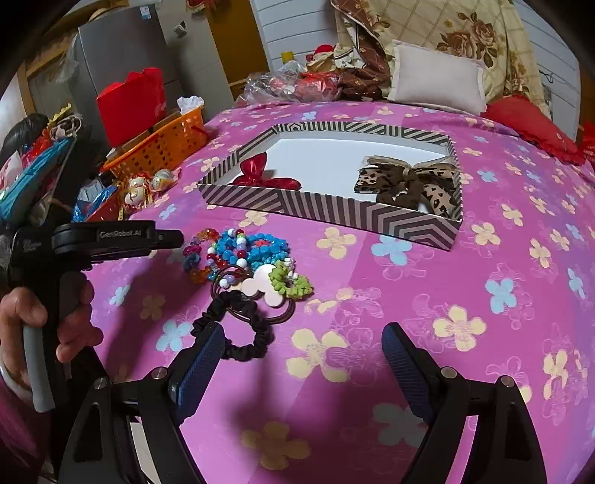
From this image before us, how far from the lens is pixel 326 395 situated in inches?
5.29

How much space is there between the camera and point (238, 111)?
717 millimetres

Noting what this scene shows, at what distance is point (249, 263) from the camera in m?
0.21

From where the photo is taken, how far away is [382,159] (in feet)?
0.81

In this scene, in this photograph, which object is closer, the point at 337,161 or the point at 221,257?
the point at 221,257

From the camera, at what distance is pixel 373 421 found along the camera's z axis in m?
0.12

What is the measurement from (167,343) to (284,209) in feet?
0.61

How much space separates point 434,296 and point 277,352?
0.428ft

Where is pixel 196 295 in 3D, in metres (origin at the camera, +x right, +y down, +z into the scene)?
(-0.104, 0.031, 0.214)

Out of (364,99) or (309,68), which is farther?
(309,68)

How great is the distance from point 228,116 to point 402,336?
2.859 feet

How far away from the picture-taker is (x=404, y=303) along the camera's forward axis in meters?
0.16

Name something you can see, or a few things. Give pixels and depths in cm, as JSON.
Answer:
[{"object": "black scrunchie", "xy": [242, 335], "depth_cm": 17.6}]

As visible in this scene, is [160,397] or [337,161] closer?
[160,397]

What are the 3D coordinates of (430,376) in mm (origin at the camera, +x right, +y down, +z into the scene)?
(48, 41, 67)

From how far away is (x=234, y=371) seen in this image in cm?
15.7

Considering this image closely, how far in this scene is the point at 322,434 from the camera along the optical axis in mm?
117

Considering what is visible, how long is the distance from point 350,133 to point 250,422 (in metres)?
0.43
